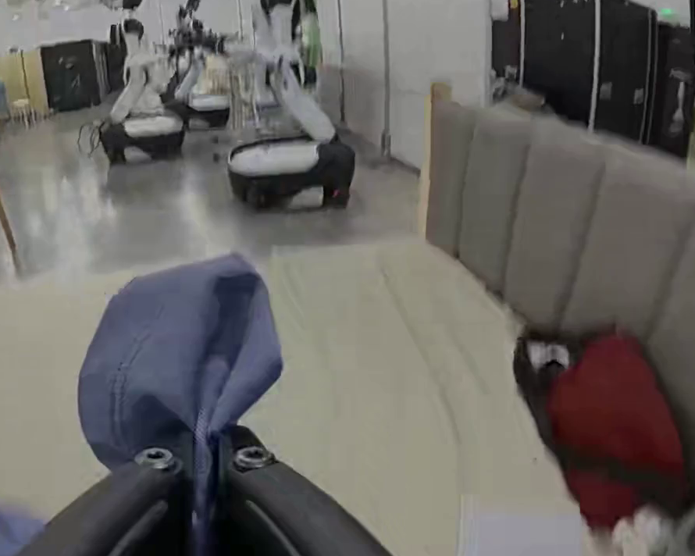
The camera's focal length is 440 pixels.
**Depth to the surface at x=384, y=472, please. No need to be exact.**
20 inches

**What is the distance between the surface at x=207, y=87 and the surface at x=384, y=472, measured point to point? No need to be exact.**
189 inches

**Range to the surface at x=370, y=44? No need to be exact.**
122 inches

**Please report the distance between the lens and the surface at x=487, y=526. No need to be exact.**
17 inches

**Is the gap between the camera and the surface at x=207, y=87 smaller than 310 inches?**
yes

